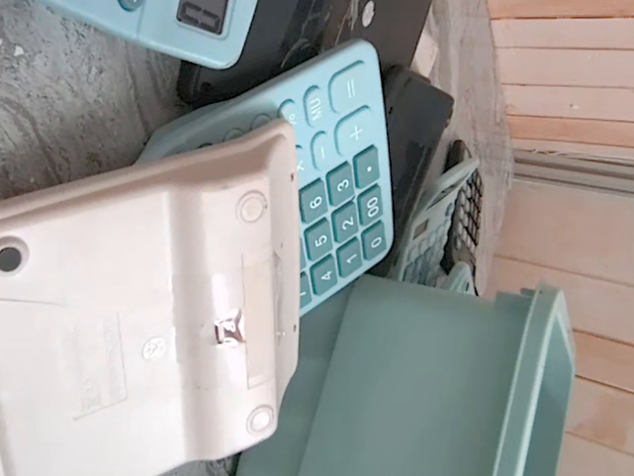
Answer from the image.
Question: distance camera the spot at (528, 209)
(in mm) Reply in plain English.
Answer: Measured from the camera, the spot at (528, 209) is 991 millimeters away.

Question: does the spot at (453, 75) sit closer to the lens than the spot at (624, 311) does
Reply YES or NO.
Answer: YES

Question: Check whether the distance from the camera to the spot at (217, 407) is below 600 millimeters. Reply YES or NO.
Answer: YES

